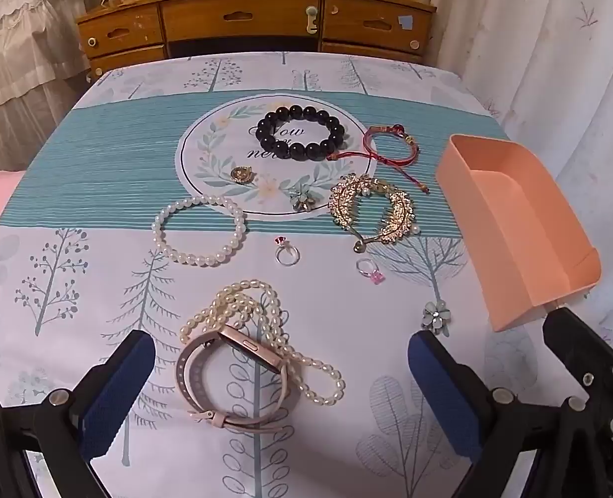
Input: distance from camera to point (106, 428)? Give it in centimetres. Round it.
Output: ~6 centimeters
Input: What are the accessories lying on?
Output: A white and teal tablecloth with plant drawings
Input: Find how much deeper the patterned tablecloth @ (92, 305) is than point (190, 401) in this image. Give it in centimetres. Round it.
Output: ~3 centimeters
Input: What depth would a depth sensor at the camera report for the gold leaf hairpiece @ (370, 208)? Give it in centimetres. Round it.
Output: ~26 centimeters
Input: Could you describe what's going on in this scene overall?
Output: Assorted jewelry, including beaded bracelets, rings and a pearl-like strand, is spread out on a covered table along with a pink wristband device. A peach-colored box sits on the right, and a wooden piece of furniture with drawers stands behind. Dark gripper fingers with blue pads reach in from the bottom of the view.
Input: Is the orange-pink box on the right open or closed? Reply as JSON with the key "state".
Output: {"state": "open"}
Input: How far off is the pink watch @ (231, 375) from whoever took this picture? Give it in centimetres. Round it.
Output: ~18 centimeters
